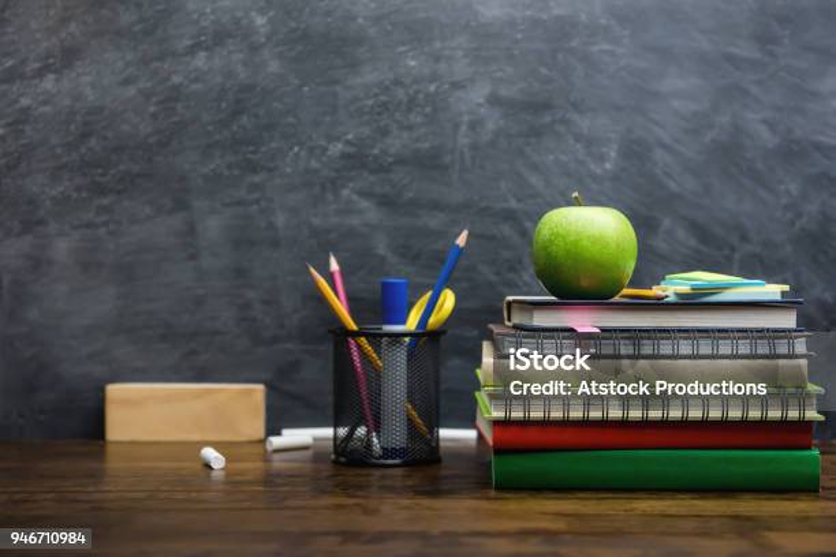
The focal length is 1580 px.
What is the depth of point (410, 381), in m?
1.22
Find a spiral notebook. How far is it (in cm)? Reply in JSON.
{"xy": [656, 408], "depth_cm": 110.2}
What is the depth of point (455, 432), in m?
1.34
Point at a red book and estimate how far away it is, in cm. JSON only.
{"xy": [646, 434], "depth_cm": 110.7}
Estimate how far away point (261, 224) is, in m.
1.36
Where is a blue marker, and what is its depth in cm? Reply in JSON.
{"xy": [394, 370], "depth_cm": 122.0}
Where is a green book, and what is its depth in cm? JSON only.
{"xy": [660, 471], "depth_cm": 110.4}
